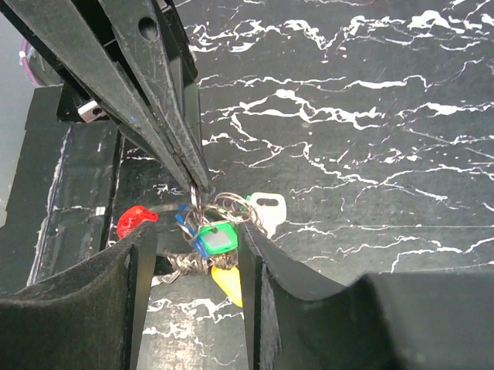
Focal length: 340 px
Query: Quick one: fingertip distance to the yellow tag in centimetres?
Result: 15.7 cm
